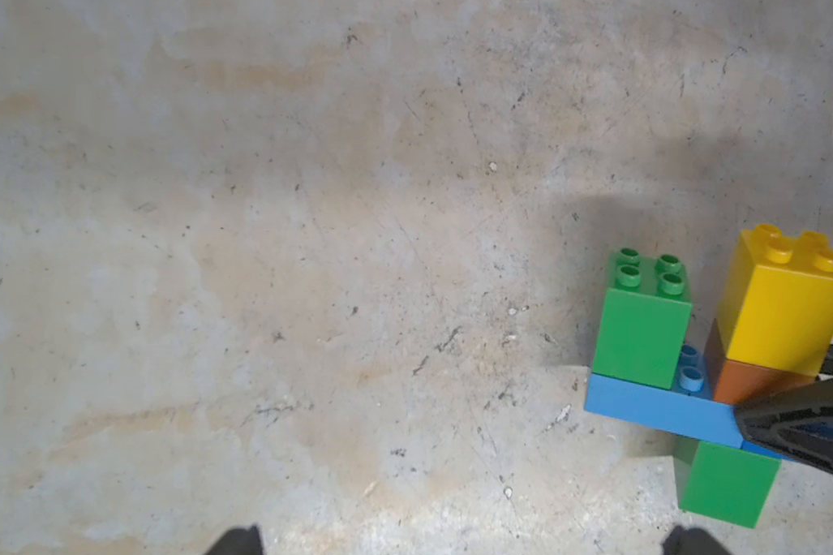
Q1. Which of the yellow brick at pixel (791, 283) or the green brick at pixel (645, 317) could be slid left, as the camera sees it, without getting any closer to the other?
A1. the green brick

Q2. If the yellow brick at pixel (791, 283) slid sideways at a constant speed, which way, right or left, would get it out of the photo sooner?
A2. right

